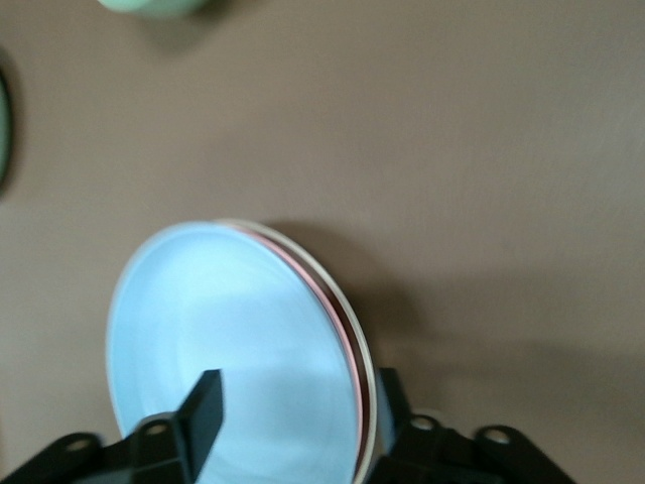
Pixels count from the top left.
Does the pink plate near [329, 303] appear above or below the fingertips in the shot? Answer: Above
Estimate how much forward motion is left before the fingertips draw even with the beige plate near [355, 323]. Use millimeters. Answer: 54mm
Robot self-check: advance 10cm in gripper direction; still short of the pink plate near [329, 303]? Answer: No
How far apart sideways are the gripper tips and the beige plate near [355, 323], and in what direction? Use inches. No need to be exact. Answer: Right 1in
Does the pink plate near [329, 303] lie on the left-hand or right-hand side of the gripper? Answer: Right
